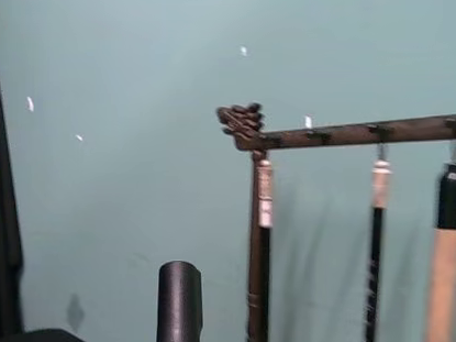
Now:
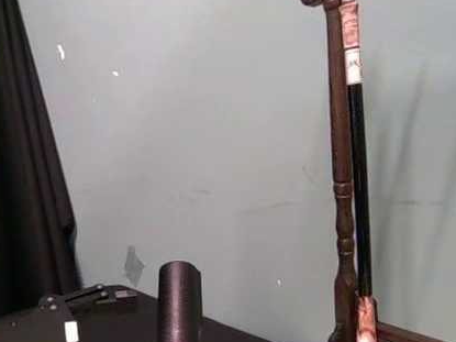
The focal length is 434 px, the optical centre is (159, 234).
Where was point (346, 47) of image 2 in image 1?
[261, 198]
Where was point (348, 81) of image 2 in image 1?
[261, 224]
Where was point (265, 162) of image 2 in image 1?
[202, 246]
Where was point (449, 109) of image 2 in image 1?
[343, 238]
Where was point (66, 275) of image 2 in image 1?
[8, 312]
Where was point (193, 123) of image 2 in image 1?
[144, 199]
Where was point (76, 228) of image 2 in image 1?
[23, 268]
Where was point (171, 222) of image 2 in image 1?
[115, 281]
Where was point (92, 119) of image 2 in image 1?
[53, 172]
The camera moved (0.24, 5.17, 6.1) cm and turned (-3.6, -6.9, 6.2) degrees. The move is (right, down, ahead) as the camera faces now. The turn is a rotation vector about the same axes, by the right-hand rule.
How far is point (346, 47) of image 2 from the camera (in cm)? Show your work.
In image 1: (261, 198)
Lens distortion: small
Without the rotation = (261, 198) rotated by (3.6, 6.9, -6.2) degrees = (313, 154)
Shift in y = 154 - 47 = 107 px
Pixels from centre = 154 - 234 = -80 px
Depth = (focal length * move down - pixels from centre * move ahead) / shift = (434 * 5.17 - (-80) * 6.1) / 107 = (2243.78 - (-488)) / 107 = 2731.78 / 107 = 25.5 cm
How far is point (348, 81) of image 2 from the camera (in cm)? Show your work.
In image 1: (261, 224)
Lens distortion: small
Without the rotation = (261, 224) rotated by (3.6, 6.9, -6.2) degrees = (315, 181)
Shift in y = 181 - 81 = 100 px
Pixels from centre = 181 - 234 = -53 px
Depth = (focal length * move down - pixels from centre * move ahead) / shift = (434 * 5.17 - (-53) * 6.1) / 100 = (2243.78 - (-323.3)) / 100 = 2567.08 / 100 = 25.7 cm
